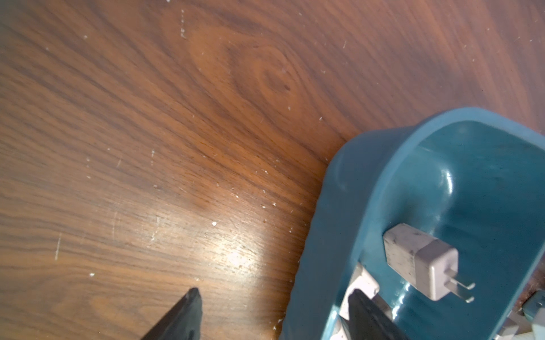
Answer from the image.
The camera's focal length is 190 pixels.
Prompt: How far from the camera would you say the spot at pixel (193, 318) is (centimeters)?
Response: 8.2 cm

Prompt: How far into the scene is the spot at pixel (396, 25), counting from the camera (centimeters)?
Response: 13.4 cm

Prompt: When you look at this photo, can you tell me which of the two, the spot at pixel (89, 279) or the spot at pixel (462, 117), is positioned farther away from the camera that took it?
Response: The spot at pixel (89, 279)

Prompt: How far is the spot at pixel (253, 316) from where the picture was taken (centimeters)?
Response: 16.5 cm

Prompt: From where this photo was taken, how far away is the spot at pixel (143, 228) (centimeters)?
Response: 12.4 cm

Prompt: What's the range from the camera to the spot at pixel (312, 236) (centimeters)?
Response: 13.6 cm

